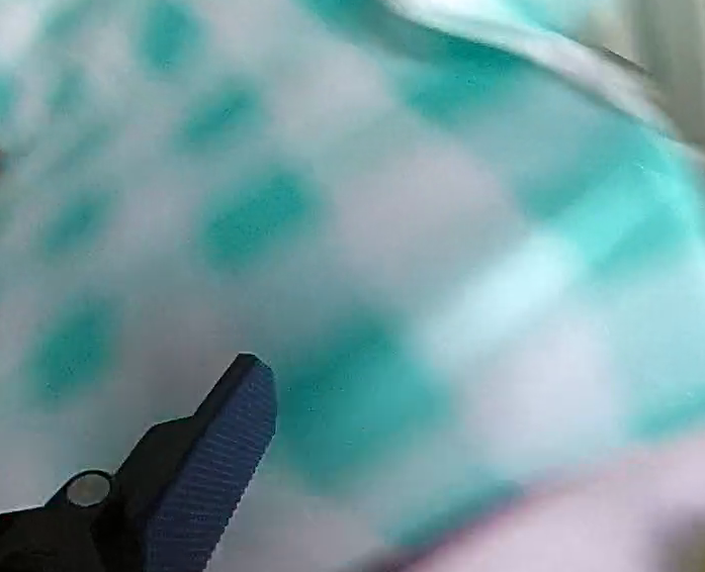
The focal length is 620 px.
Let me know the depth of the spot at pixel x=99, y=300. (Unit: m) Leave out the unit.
0.274
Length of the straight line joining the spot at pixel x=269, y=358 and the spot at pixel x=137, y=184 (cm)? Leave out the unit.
17.3
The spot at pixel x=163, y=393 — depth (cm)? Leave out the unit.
21.6
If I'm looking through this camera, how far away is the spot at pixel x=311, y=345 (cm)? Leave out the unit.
20.3
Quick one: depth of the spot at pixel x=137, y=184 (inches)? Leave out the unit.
13.0
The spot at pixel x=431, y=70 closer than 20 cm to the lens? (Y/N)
N
